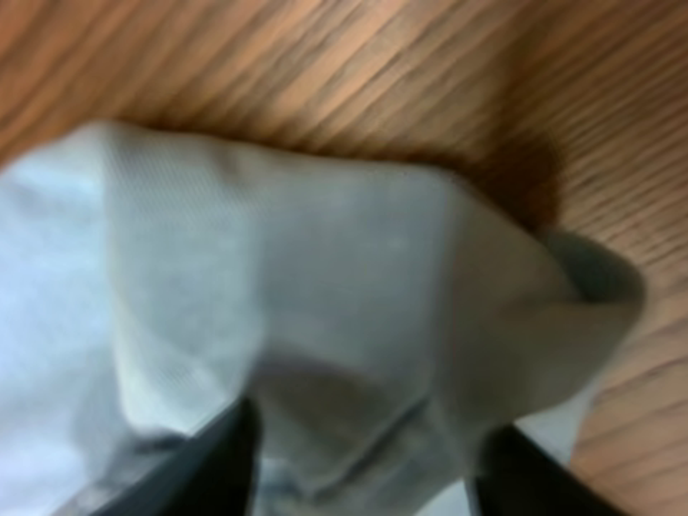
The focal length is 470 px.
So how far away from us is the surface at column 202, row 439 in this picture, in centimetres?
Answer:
about 7.5 cm
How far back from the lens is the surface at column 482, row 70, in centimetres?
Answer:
about 9.2 cm
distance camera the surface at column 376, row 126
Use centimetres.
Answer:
about 10.1 cm
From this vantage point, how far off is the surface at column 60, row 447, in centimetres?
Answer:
about 15.5 cm
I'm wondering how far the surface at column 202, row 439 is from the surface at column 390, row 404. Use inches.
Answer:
about 1.9 in
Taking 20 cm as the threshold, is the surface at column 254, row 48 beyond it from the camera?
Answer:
nope
